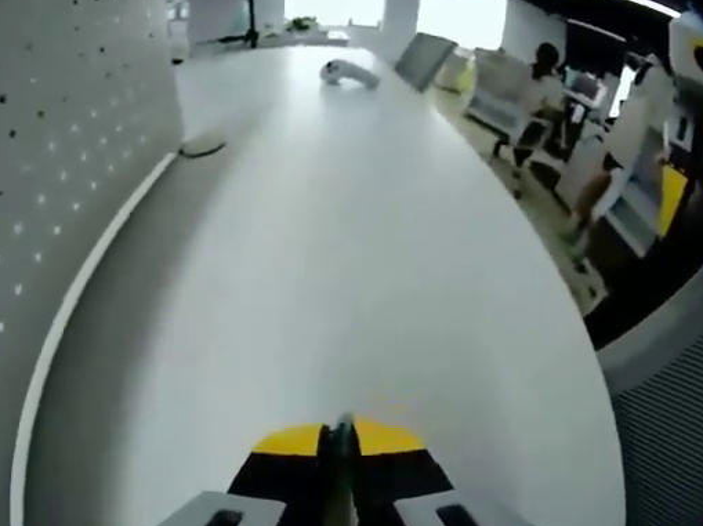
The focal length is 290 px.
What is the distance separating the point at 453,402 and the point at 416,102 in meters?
0.53

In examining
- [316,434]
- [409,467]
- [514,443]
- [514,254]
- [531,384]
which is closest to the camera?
[409,467]

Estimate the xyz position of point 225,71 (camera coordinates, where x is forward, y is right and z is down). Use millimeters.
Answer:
(706, -372, -604)

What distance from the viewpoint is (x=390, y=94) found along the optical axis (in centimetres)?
52.3

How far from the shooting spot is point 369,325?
6.27 inches

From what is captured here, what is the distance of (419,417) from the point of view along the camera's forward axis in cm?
12.5

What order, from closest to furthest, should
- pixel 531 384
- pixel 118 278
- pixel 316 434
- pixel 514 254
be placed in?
1. pixel 316 434
2. pixel 531 384
3. pixel 118 278
4. pixel 514 254

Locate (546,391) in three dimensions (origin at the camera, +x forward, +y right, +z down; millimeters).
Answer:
(136, 119, 74)

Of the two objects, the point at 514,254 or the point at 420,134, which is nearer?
the point at 514,254

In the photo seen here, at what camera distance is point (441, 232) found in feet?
0.73

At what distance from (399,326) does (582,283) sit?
1835 mm

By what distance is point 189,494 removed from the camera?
0.09m

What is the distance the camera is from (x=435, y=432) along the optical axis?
120mm

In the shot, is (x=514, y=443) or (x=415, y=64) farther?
(x=415, y=64)

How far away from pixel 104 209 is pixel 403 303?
240 mm

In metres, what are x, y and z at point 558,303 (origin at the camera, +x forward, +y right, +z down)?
(0.185, 0.161, 0.027)

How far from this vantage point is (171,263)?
0.17 meters

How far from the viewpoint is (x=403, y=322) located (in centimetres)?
16.3

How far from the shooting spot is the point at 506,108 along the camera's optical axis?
145.8 cm

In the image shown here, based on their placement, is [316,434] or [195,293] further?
[195,293]

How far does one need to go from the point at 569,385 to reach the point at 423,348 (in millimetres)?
108

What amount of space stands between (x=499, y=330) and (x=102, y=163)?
0.31 metres

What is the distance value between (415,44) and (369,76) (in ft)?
1.52
